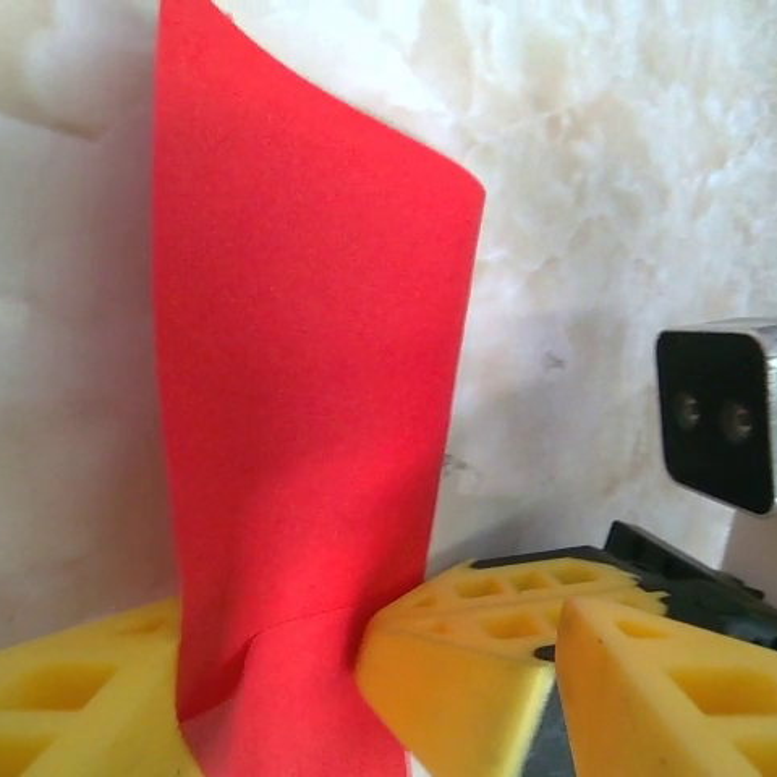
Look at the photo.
In the left-right direction, the red paper at pixel (314, 233) is displaced from the claw by 0.014 meters to the left.
In the end effector frame, the vertical misalignment between the approach axis and the red paper at pixel (314, 233) is 0.048 meters up.
Depth-wise, along the approach, the red paper at pixel (314, 233) lies in front of the fingers by 0.042 meters.
